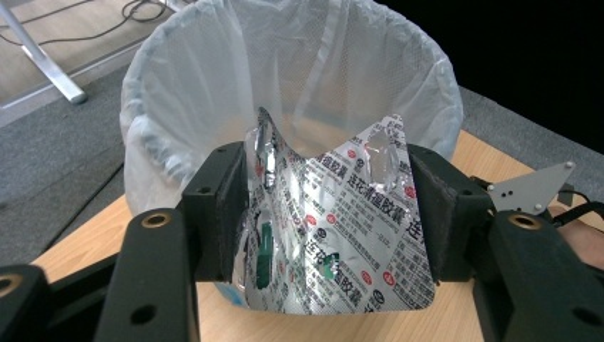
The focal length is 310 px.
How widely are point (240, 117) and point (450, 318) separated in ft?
1.187

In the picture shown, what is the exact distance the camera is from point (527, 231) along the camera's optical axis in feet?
0.221

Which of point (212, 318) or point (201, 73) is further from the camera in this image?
point (212, 318)

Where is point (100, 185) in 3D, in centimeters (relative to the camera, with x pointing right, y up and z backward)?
(-77.6, -5.6, -118.2)

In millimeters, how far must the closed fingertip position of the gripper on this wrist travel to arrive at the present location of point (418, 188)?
31

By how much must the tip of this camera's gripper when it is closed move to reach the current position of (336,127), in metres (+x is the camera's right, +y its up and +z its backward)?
(0.035, 0.058, -0.288)

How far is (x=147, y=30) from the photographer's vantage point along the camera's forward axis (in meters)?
1.717

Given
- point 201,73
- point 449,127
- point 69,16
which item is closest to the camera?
point 449,127

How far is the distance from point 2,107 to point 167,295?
1877 millimetres

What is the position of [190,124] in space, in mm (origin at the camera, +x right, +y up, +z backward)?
(-102, 42, -281)

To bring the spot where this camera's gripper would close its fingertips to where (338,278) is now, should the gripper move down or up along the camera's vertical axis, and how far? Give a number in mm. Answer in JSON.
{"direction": "down", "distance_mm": 29}

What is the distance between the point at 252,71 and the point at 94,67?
1605mm

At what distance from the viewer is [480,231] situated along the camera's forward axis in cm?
7.7

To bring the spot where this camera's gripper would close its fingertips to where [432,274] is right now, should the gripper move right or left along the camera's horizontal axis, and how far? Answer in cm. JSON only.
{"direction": "right", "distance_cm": 2.7}

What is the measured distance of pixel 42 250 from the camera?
103.3 cm

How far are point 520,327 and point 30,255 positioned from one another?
1.373 metres

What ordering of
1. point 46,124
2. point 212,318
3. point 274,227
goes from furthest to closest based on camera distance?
point 46,124
point 212,318
point 274,227

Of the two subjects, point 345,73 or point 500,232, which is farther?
point 345,73

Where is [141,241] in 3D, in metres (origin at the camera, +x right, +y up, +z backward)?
(-0.034, -0.015, -0.065)

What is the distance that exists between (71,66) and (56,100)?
0.784 feet

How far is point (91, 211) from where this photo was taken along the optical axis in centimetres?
112.2

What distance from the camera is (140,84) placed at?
0.676 feet

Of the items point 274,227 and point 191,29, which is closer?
point 274,227

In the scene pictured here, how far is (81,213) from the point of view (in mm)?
1117

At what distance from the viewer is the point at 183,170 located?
16.7 cm

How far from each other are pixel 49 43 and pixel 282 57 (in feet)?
6.255

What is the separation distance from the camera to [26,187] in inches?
45.62
